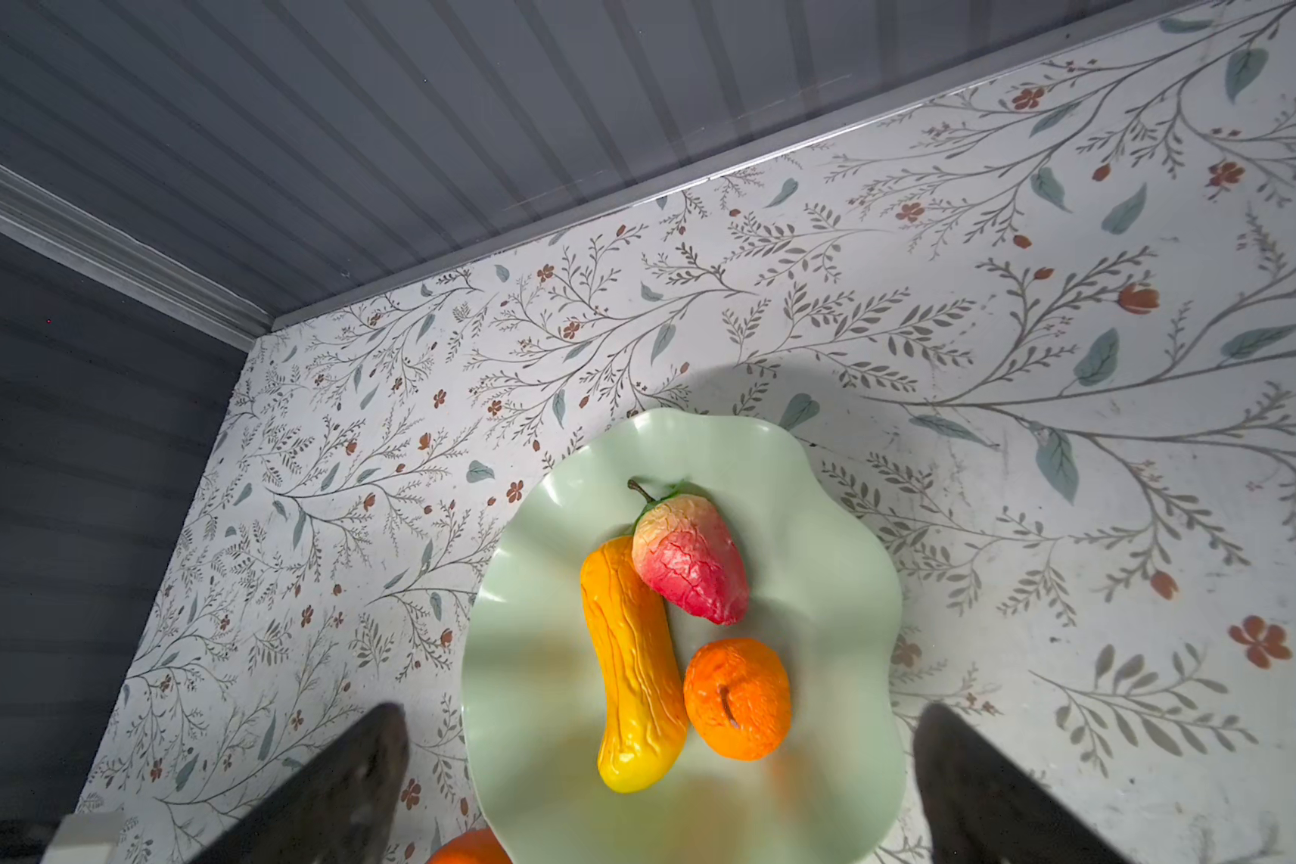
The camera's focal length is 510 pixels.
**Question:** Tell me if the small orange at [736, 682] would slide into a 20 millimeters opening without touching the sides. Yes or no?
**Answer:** no

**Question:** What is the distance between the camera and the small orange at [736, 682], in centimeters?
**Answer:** 23.5 centimeters

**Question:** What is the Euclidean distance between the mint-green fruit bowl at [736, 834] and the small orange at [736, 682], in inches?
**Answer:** 2.4 inches

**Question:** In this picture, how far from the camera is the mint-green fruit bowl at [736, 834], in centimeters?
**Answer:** 22.8 centimeters

